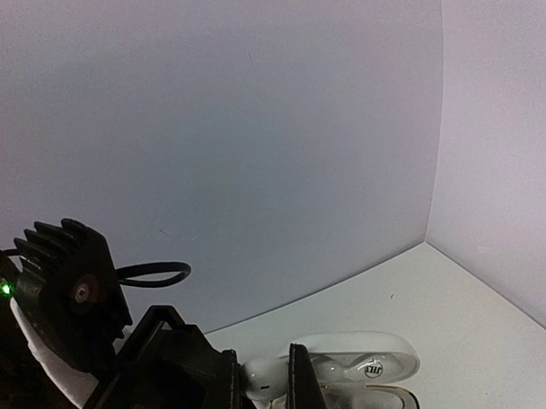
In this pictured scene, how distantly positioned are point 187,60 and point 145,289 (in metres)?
0.34

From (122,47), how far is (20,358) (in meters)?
0.33

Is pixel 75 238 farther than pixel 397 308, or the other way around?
pixel 397 308

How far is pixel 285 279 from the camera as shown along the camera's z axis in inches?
21.65

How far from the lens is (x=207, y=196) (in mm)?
424

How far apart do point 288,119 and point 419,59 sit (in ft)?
0.96

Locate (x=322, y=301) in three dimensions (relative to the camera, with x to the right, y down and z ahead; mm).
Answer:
(97, 188, 573)

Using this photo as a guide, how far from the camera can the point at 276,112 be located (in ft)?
1.37

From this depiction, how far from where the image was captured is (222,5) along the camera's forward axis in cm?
32.7

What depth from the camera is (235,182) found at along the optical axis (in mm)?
434

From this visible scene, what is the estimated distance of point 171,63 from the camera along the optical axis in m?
0.33

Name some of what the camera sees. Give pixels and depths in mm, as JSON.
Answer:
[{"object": "open charging case", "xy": [363, 363], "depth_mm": 94}, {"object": "white earbud", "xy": [258, 372], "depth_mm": 84}]

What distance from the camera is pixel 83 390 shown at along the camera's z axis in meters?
0.10

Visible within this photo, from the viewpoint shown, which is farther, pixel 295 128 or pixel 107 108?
pixel 295 128

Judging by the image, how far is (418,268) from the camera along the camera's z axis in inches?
24.43

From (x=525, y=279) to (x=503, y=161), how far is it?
23.6 centimetres

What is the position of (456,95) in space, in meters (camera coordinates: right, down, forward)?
(0.363, -0.215, 0.511)

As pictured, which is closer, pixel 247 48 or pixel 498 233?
pixel 247 48
